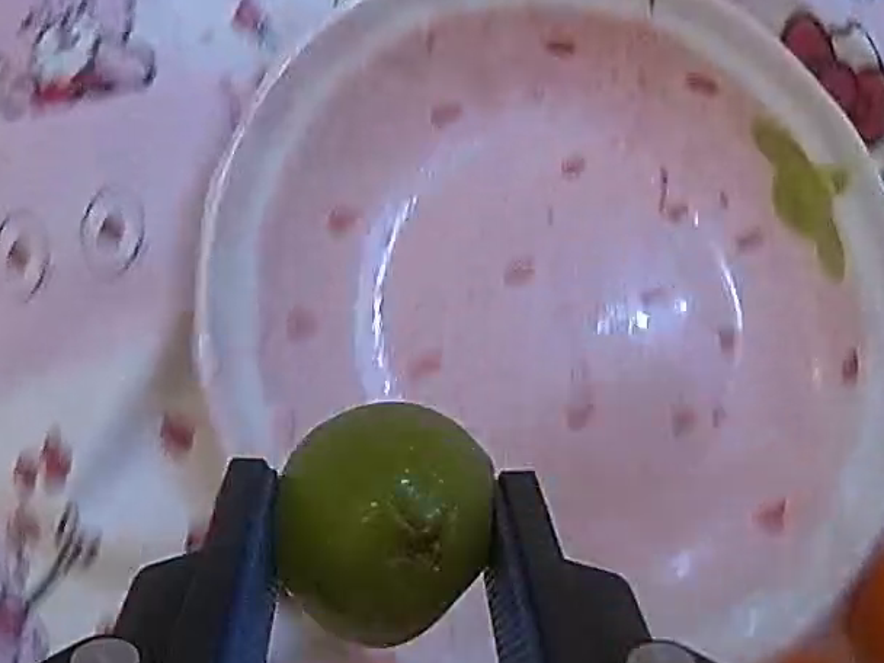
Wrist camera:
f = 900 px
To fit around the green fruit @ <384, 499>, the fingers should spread 28mm.
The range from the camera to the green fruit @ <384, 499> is 108mm.
